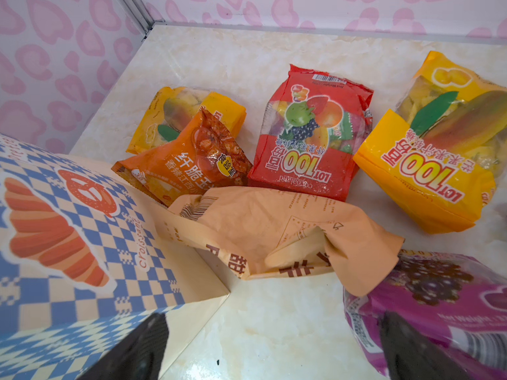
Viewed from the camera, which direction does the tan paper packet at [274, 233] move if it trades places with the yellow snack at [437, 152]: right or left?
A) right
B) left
A) right
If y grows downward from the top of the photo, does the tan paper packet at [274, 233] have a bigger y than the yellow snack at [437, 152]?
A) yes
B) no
A) yes
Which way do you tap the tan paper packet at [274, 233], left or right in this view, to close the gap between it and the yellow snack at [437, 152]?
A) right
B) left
A) right
